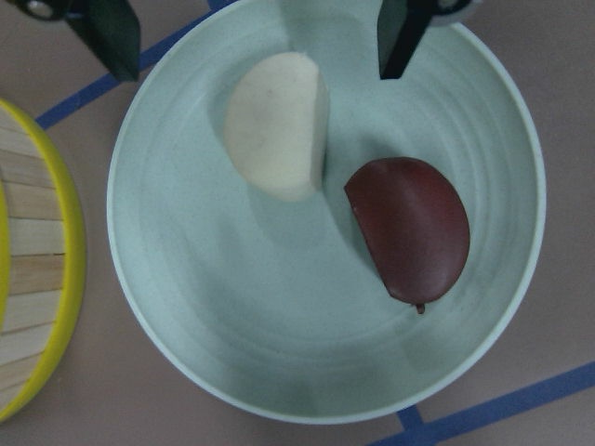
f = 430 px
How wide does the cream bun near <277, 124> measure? I'd estimate 4.8 centimeters.
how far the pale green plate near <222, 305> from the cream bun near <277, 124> About 9.5 centimeters apart.
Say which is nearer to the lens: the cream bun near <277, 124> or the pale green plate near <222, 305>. The cream bun is closer.
